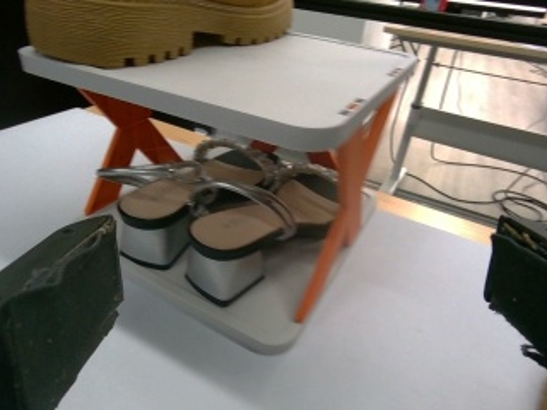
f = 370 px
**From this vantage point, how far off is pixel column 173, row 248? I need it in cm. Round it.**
32 centimetres or so.

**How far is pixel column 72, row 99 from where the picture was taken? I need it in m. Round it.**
1.21 metres or so.

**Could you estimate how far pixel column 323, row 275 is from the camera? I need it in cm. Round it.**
The depth is 28 centimetres.

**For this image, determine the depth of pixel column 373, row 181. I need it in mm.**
Roughly 1764 millimetres from the viewpoint.

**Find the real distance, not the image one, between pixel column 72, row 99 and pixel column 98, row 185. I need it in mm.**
About 1034 millimetres apart.

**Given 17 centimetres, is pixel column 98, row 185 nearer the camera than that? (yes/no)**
no

